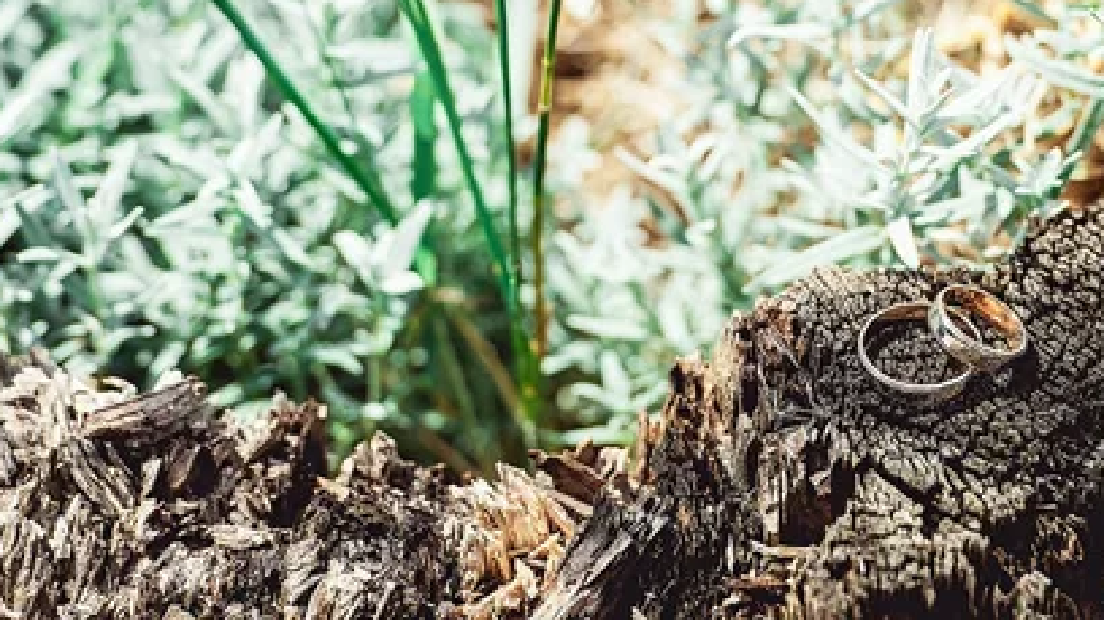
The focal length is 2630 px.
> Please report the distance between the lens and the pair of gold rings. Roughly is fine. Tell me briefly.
Maybe 48 cm.
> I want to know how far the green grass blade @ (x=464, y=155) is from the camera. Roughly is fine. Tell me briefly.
It's roughly 54 cm from the lens.
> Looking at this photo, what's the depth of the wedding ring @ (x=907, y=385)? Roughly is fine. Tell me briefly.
47 cm.
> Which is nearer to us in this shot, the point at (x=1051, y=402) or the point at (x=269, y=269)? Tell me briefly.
The point at (x=1051, y=402) is in front.
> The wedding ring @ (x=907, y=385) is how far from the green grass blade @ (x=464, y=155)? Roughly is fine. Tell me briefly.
Just about 11 cm.
